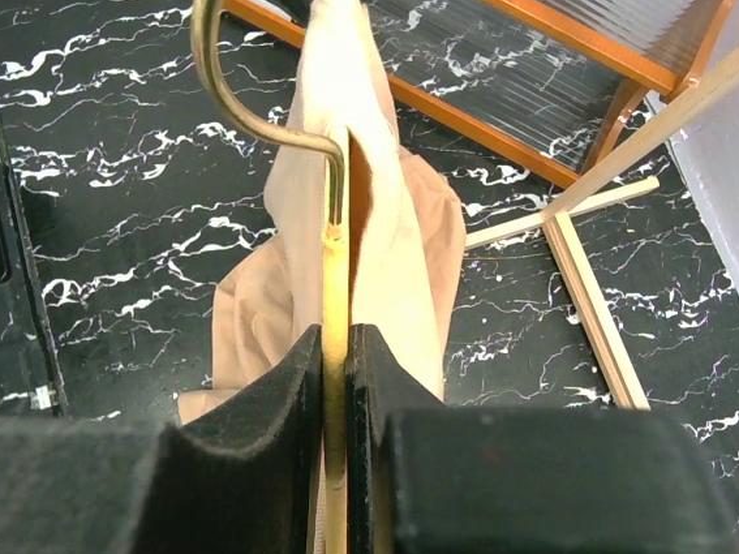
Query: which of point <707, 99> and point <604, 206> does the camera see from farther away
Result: point <604, 206>
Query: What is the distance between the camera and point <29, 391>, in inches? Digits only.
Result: 19.0
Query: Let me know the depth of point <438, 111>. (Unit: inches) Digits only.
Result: 21.8
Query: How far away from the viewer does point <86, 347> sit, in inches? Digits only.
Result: 19.4
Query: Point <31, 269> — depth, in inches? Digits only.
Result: 19.9
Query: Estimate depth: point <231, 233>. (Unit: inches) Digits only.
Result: 20.9
